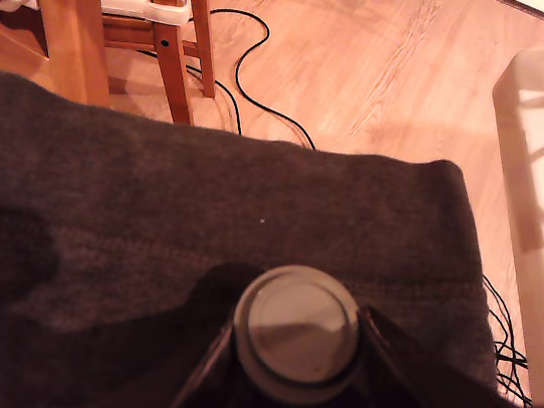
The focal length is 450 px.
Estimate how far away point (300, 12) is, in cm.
143.2
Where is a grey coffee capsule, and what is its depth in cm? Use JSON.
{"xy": [297, 333], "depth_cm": 11.4}
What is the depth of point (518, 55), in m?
0.25
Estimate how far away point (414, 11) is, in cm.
152.0
